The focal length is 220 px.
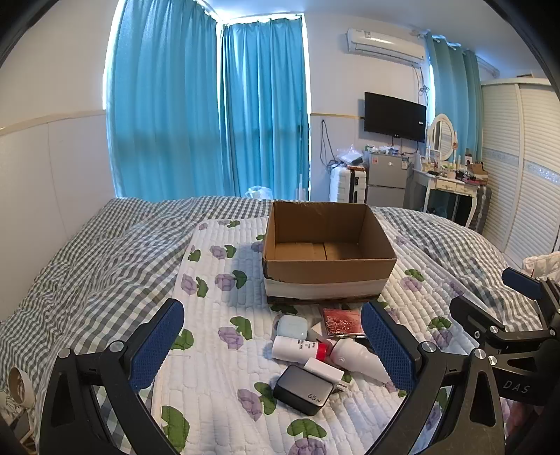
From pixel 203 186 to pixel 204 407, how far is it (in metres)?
1.813

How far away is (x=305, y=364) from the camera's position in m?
0.242

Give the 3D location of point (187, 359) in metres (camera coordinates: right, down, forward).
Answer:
(-0.111, 0.158, 0.237)

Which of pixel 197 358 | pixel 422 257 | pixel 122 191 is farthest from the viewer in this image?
pixel 122 191

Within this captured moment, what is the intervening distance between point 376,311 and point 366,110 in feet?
7.402

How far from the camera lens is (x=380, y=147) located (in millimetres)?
1727

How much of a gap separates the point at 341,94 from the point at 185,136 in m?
1.562

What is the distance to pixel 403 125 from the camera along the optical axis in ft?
5.491

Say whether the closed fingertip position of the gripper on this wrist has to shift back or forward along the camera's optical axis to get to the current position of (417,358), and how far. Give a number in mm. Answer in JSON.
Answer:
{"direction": "back", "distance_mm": 74}

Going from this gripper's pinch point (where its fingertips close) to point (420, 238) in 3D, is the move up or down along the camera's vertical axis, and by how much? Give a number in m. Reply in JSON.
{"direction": "up", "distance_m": 0.038}

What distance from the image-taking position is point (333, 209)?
453mm

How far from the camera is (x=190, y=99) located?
1.362m

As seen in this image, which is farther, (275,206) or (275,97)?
(275,97)

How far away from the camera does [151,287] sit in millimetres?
271

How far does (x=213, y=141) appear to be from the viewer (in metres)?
1.894

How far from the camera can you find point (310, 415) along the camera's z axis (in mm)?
196

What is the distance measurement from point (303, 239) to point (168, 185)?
1.203m

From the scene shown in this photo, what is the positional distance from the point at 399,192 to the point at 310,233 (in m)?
1.715

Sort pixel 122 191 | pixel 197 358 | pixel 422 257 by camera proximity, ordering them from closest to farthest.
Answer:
pixel 197 358 < pixel 422 257 < pixel 122 191

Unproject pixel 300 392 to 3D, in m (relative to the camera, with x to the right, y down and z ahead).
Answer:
(0.034, 0.179, 0.204)

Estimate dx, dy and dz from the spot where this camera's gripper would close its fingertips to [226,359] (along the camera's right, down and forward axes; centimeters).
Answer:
(-6.2, 13.1, 13.0)

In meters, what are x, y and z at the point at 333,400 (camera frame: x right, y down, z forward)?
(0.080, 0.210, 0.214)

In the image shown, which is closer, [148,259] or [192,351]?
[192,351]

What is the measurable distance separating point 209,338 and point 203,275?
146 mm

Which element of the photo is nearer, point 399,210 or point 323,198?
point 399,210

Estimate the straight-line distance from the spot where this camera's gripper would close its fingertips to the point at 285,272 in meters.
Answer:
0.188

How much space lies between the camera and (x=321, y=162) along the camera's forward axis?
2.103m
